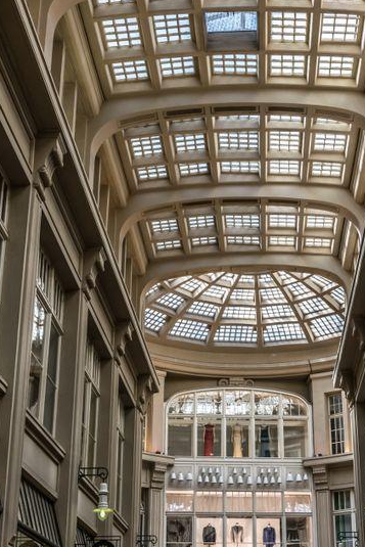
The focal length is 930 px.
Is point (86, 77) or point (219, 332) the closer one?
point (86, 77)

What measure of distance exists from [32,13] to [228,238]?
1556 centimetres

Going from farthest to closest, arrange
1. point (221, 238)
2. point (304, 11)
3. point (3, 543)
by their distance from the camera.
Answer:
point (221, 238) > point (304, 11) > point (3, 543)

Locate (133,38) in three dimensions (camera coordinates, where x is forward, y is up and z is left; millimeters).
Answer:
(21330, 5374, 1117)

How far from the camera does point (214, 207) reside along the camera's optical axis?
29035mm

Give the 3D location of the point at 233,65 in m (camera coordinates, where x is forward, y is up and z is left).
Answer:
(22.71, 5.08, -1.25)

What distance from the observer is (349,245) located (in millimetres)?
30330

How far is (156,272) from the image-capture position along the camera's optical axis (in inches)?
1246

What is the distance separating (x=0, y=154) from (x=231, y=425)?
28642 millimetres

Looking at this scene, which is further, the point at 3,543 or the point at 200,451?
the point at 200,451

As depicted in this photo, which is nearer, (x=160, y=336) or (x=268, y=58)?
(x=268, y=58)

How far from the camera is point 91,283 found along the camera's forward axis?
72.7 ft

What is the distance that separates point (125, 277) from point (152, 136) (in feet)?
18.9

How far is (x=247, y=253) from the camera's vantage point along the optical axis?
31.9 metres

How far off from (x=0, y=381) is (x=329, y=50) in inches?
463

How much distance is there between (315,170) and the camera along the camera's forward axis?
88.8 ft

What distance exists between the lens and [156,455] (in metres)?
39.8

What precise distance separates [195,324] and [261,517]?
896 centimetres

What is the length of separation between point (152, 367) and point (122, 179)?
282 inches

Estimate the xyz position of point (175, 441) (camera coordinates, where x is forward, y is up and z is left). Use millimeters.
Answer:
(42143, -7553, 312)

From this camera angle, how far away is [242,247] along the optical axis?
3211 centimetres

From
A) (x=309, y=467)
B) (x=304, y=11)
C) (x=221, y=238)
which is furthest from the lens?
(x=309, y=467)

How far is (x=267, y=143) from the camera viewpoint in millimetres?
25433
